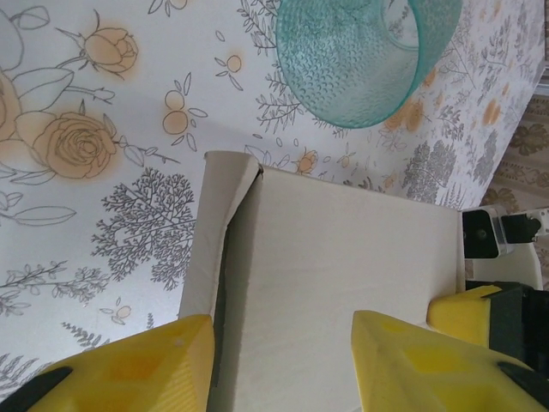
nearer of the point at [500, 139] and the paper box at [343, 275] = paper box at [343, 275]
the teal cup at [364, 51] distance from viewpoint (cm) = 22.0
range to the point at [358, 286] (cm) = 15.4
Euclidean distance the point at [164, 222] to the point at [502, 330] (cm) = 21.7
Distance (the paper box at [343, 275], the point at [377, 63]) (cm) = 14.8
